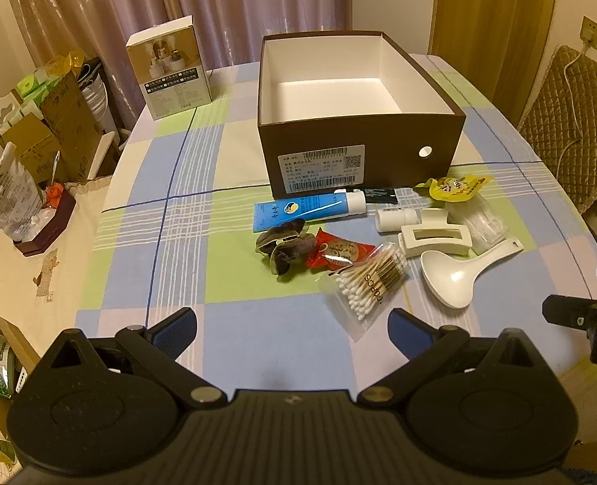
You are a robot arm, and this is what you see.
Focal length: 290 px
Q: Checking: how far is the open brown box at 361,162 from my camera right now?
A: It's 13.1 in away.
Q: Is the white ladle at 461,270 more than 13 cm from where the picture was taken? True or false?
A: true
